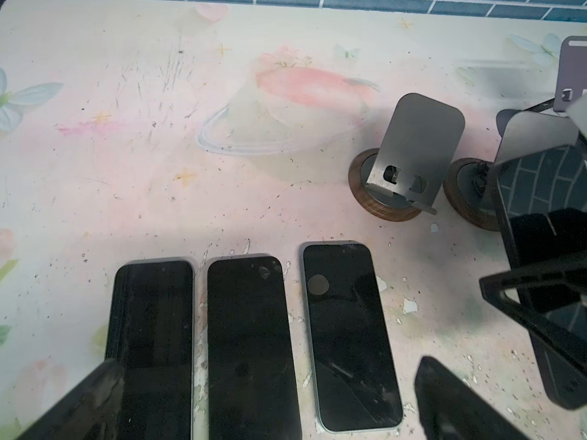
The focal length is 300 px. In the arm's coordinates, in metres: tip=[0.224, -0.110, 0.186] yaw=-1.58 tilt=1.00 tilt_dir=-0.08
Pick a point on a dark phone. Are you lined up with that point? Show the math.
Dark phone: at (542, 193)
Going straight down, the gripper lands at: (238, 382)
Gap right in the image ~ 0.187 m
Gap up in the image ~ 0.097 m
Image right, in the arm's axes = (cos(yaw), sin(yaw)) = (cos(-1.58), sin(-1.58)) = (-0.009, -1.000)
Image up, in the arm's axes = (-sin(yaw), cos(yaw)) = (1.000, -0.009)
Move = gap right * image right + gap up * image up = 0.187 * (-0.009, -1.000) + 0.097 * (1.000, -0.009) = (0.095, -0.188) m
New position = tip + move = (0.224, -0.110) + (0.095, -0.188) = (0.319, -0.298) m
Distance to move = sqrt(0.095**2 + (-0.188)**2) = 0.211 m
Lined up (within 0.02 m)? 0.211 >= 0.02, so no
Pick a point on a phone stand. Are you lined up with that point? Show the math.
Phone stand: at (469, 188)
Going straight down, the gripper lands at: (238, 382)
Gap right in the image ~ 0.265 m
Gap up in the image ~ 0.183 m
Image right, in the arm's axes = (cos(yaw), sin(yaw)) = (cos(-1.58), sin(-1.58)) = (-0.009, -1.000)
Image up, in the arm's axes = (-sin(yaw), cos(yaw)) = (1.000, -0.009)
Move = gap right * image right + gap up * image up = 0.265 * (-0.009, -1.000) + 0.183 * (1.000, -0.009) = (0.181, -0.267) m
New position = tip + move = (0.224, -0.110) + (0.181, -0.267) = (0.405, -0.377) m
Distance to move = sqrt(0.181**2 + (-0.267)**2) = 0.323 m
Lined up (within 0.02 m)? 0.323 >= 0.02, so no
